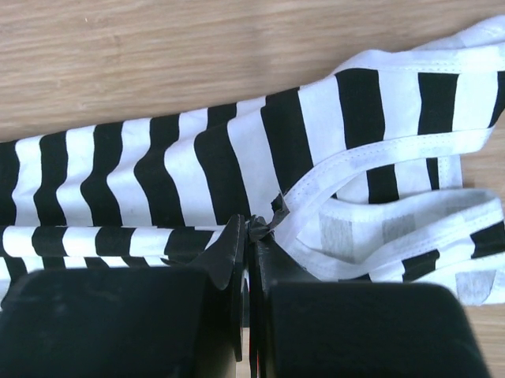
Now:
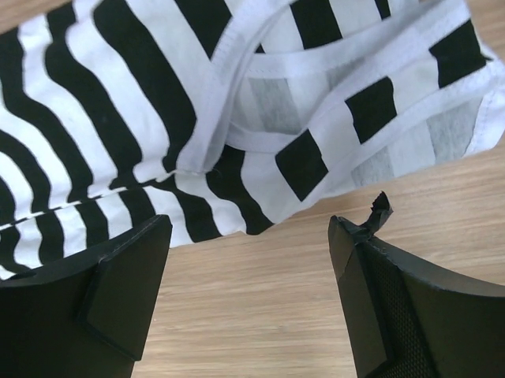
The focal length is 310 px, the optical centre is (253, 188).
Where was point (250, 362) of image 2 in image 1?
out of view
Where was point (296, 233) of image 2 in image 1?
hidden
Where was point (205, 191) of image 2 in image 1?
hidden
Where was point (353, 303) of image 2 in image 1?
on the gripper
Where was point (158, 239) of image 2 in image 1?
on the gripper
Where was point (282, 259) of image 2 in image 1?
hidden
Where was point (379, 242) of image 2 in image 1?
on the gripper
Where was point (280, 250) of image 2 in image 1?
hidden
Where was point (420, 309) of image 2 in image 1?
on the gripper
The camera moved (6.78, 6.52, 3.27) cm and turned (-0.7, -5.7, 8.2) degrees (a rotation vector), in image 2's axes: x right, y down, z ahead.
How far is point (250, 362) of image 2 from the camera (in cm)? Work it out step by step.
Match in image 1: out of view, so can't triangulate
Depth ≈ 21.8 cm
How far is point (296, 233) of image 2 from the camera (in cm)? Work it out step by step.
Match in image 1: hidden, so can't triangulate
Depth ≈ 18.4 cm
